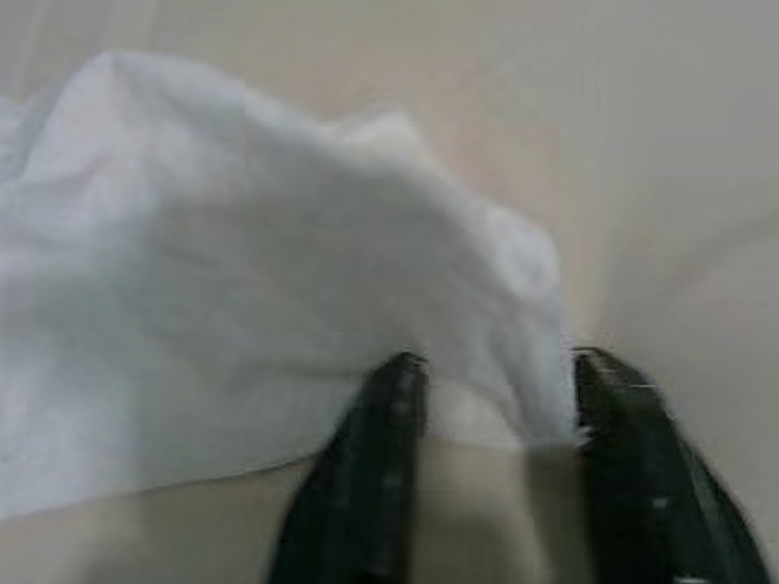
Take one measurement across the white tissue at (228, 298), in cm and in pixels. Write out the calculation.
Actual span ≈ 6.2 cm
Endpoints: (194, 65), (254, 470)
Span in the image = √((254 − 194)² + (470 − 65)²) = 409 px
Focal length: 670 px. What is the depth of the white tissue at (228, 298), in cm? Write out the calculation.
Distance = focal length × actual span / span in the image = 670 × 6.2 / 409 = 10.2 cm
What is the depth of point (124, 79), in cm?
10.2
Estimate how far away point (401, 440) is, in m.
0.08
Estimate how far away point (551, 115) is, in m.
0.12
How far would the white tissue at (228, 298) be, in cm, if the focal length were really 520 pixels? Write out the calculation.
Distance = focal length × actual span / span in the image = 520 × 6.2 / 409 = 7.9 cm
